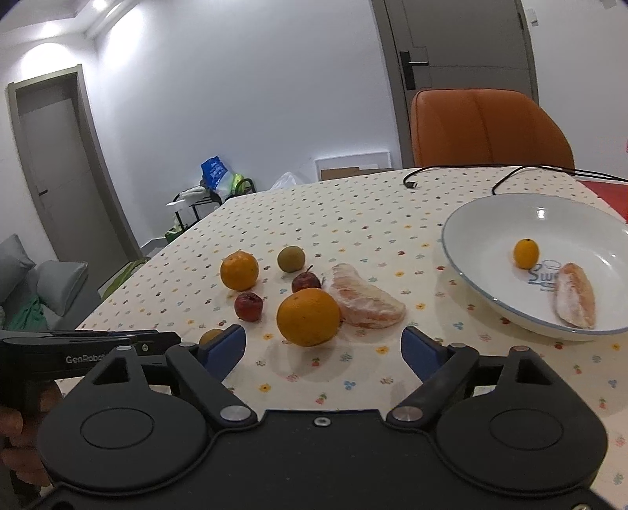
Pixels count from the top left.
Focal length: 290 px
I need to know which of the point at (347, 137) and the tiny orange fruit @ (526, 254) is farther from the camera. point at (347, 137)
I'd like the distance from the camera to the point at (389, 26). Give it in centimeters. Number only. 119.7
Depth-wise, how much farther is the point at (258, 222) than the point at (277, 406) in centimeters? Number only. 28.0
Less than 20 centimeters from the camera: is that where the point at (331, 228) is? no
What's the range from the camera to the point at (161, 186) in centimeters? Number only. 215.9
